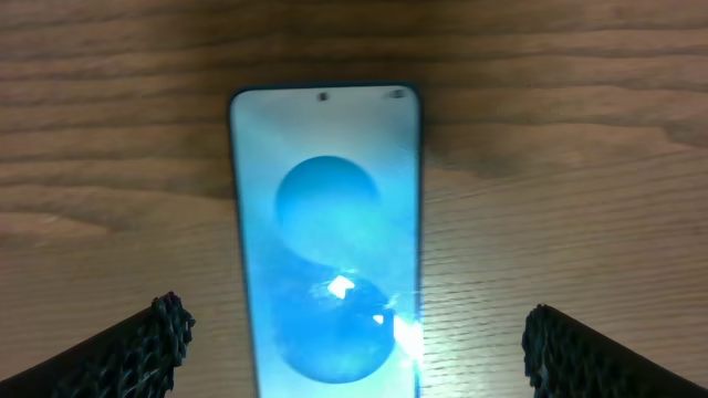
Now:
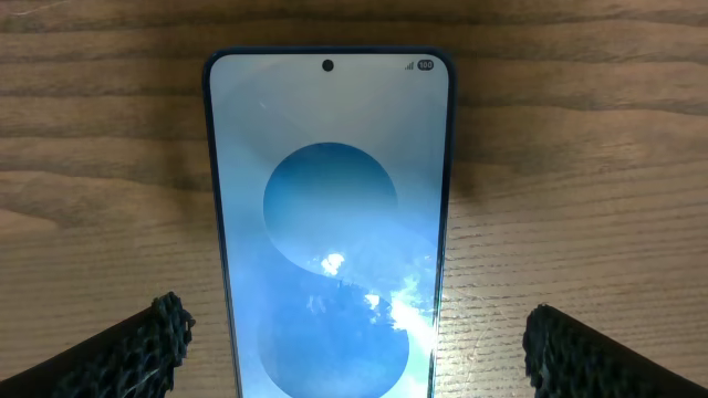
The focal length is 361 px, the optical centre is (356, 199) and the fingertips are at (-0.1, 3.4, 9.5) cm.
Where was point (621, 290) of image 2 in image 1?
[576, 274]
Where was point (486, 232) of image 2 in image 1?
[457, 227]
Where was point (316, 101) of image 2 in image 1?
[315, 124]
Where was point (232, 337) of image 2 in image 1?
[250, 323]
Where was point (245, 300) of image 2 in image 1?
[261, 288]
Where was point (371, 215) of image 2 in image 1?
[360, 214]
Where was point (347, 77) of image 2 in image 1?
[338, 105]
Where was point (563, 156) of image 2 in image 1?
[516, 162]
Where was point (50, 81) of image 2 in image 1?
[108, 115]
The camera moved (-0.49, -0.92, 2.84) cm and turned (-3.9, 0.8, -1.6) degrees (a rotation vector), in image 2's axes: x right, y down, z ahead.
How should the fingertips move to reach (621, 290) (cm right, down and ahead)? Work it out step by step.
Match in image 1: (576, 274)
Lens distortion: small
Without the rotation = (576, 274) rotated by (3.9, -0.8, 1.6) degrees = (565, 254)
Shift in x = 565 - 621 = -56 px
Pixels from centre = 565 - 356 = 209 px
Depth = (focal length * move right - pixels from centre * move ahead) / shift = (361 * (-0.49) - 209 * 2.84) / (-56) = (-176.89 - 593.56) / (-56) = -770.45 / (-56) = 13.8 cm
Right of the camera: about 10.3 cm
Down from the camera: about 3.5 cm
From the fingertips = (right, down, depth) - fingertips = (10.3, 3.5, 13.8) - (-0.1, 3.4, 9.5) = (10.4, 0.1, 4.3) cm
Would the fingertips close on that exact spot? no
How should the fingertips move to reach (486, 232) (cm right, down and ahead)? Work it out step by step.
Match in image 1: (457, 227)
Lens distortion: small
Without the rotation = (457, 227) rotated by (3.9, -0.8, 1.6) degrees = (451, 205)
Shift in x = 451 - 486 = -35 px
Pixels from centre = 451 - 356 = 95 px
Depth = (focal length * move right - pixels from centre * move ahead) / shift = (361 * (-0.49) - 95 * 2.84) / (-35) = (-176.89 - 269.8) / (-35) = -446.69 / (-35) = 12.8 cm
Right of the camera = (x - centre x) * depth / focal length = (486 - 356) * 12.8 / 361 = 4.6 cm
Down from the camera = (y - centre y) * depth / focal length = (232 - 199) * 12.8 / 361 = 1.2 cm
From the fingertips = (right, down, depth) - fingertips = (4.6, 1.2, 12.8) - (-0.1, 3.4, 9.5) = (4.7, -2.2, 3.3) cm
Would the fingertips close on that exact spot? no
